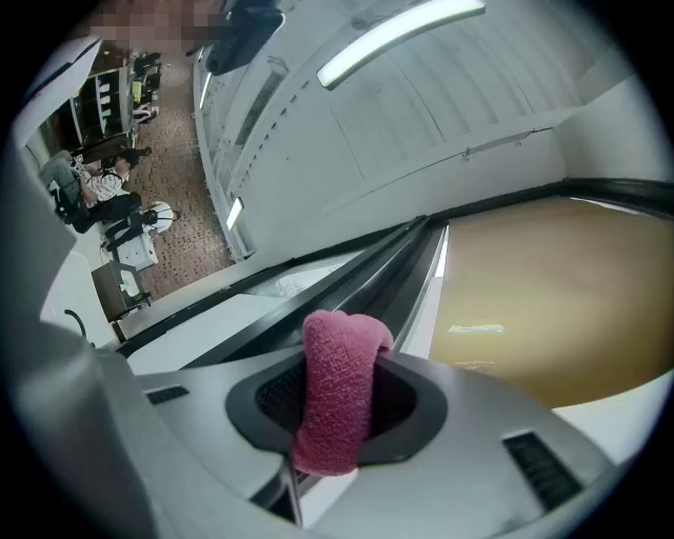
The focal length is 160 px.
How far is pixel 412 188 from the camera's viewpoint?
85.9 cm

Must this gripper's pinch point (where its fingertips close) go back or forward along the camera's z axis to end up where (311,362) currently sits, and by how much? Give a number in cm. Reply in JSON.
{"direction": "back", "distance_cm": 2.7}

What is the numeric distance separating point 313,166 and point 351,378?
5.279ft

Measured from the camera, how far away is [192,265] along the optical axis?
2.287 metres

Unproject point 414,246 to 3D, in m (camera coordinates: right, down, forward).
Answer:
(0.216, -0.051, 0.431)

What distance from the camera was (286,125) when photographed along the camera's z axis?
1.329 meters

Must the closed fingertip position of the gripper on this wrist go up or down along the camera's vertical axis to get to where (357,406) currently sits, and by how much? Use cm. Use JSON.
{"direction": "down", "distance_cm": 2.5}

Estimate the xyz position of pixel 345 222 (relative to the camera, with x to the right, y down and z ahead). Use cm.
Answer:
(5.4, -33.6, 125.0)

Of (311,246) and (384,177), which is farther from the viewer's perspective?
(311,246)

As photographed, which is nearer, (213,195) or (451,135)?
(451,135)

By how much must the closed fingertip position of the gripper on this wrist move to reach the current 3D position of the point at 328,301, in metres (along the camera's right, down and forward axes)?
(-0.008, -0.001, 0.112)

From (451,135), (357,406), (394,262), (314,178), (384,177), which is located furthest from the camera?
(314,178)

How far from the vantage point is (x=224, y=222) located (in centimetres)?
267.3

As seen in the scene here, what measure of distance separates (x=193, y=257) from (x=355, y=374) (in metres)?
3.497

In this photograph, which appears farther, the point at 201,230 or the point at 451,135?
the point at 201,230

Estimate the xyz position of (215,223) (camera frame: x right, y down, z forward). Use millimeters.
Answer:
(-2447, -809, 2639)

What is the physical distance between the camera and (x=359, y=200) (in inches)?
43.88

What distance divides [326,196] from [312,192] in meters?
0.202

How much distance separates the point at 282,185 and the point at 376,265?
6.020 feet

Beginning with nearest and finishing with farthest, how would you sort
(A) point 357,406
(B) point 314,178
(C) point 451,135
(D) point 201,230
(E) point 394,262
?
1. (A) point 357,406
2. (E) point 394,262
3. (C) point 451,135
4. (B) point 314,178
5. (D) point 201,230

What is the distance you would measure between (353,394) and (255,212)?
2827 mm

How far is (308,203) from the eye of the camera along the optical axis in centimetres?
154.7

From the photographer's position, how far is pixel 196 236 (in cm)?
237.6

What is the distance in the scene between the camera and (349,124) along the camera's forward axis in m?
0.975

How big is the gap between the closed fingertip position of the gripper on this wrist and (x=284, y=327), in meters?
0.097

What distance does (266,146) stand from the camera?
1.642m

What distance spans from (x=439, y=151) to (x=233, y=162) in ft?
9.274
